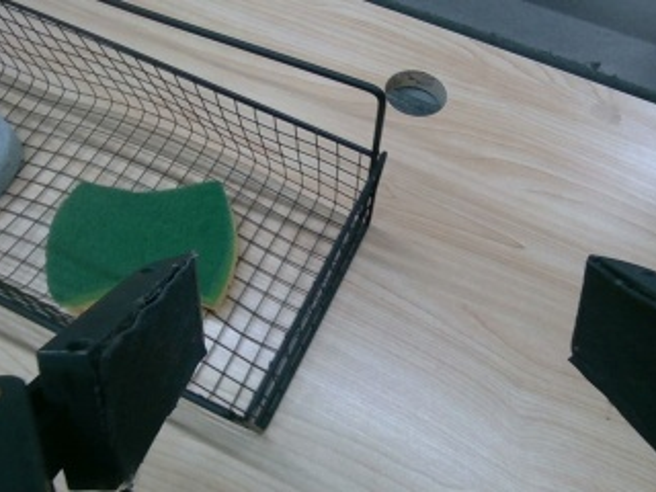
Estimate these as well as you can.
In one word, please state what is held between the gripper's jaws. Nothing
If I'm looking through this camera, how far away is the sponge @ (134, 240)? around 0.257m
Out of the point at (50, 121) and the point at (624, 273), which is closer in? the point at (624, 273)
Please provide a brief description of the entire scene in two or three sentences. A black wire mesh basket rests on a pale wood-grain surface and contains a green and yellow scouring sponge, with part of a grey object visible at the left edge. A round hole is cut into the surface near the basket's corner. Two dark gripper jaws appear in the foreground, spread apart.
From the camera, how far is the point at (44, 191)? around 0.301m
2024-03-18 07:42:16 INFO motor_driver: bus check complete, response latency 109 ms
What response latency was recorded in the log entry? 109 ms
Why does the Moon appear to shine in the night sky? The Moon appears to shine because it reflects light from the Sun.
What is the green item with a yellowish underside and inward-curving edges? A scouring sponge
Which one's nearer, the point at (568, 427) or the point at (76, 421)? the point at (76, 421)
